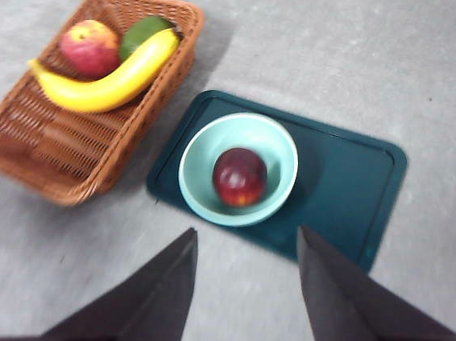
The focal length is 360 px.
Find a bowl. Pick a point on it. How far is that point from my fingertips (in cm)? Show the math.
Where the fingertips would meet: pixel (248, 238), depth ≈ 12.3 cm
Bowl: pixel (195, 170), depth ≈ 38.6 cm
Ahead = object depth − fingertip depth = 38.6 − 12.3 = 26.3 cm
Right of the fingertips ≈ -5.5 cm
Down from the fingertips ≈ -1.0 cm
Total distance = √(ahead² + right² + down²) = √(26.3² + (-5.5)² + (-1.0)²) = 26.9 cm
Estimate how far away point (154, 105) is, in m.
0.456
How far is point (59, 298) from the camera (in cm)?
39.5
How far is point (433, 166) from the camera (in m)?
0.386
